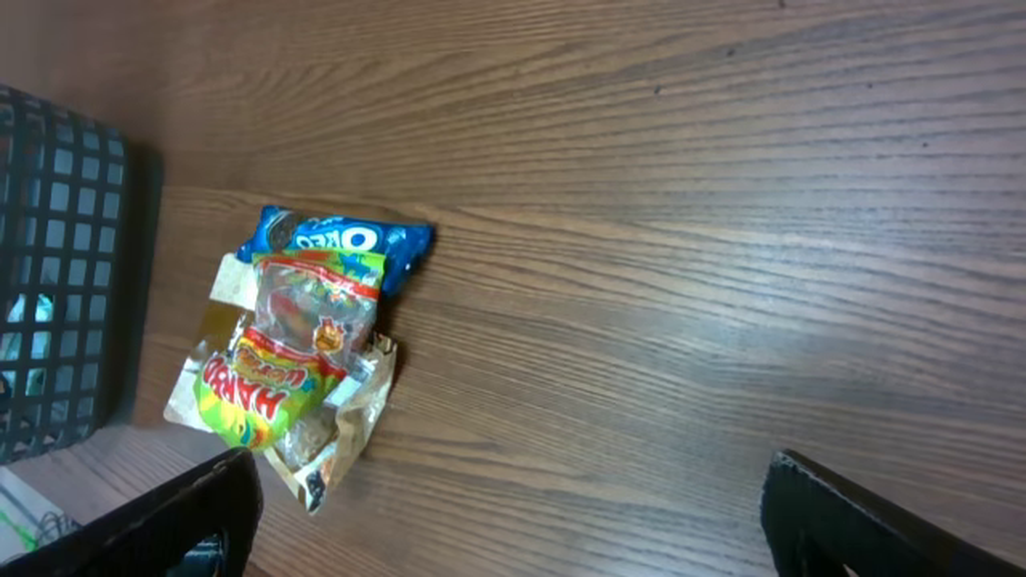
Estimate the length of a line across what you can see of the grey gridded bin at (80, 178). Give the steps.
True size ≈ 34.5 cm
Edges: (80, 116), (80, 439)
Size in pixels = 439 - 116 = 323 px
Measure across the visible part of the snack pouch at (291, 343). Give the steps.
True size ≈ 7.9 cm
Edges: (251, 323), (346, 370)
Size in pixels = √((346 - 251)² + (370 - 323)²) = 106 px
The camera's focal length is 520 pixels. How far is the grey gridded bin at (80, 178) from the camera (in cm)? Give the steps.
Depth = focal length · true size / size in pixels = 520 · 34.5 / 323 = 55.5 cm
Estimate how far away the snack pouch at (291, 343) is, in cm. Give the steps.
Depth = focal length · true size / size in pixels = 520 · 7.9 / 106 = 38.8 cm
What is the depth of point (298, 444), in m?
0.374
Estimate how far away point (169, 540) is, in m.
0.071
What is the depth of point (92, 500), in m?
0.633
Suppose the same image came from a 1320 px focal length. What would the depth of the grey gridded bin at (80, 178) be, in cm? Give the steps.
Depth = focal length · true size / size in pixels = 1320 · 34.5 / 323 = 141.0 cm
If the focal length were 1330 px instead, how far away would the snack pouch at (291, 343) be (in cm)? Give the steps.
Depth = focal length · true size / size in pixels = 1330 · 7.9 / 106 = 99.1 cm
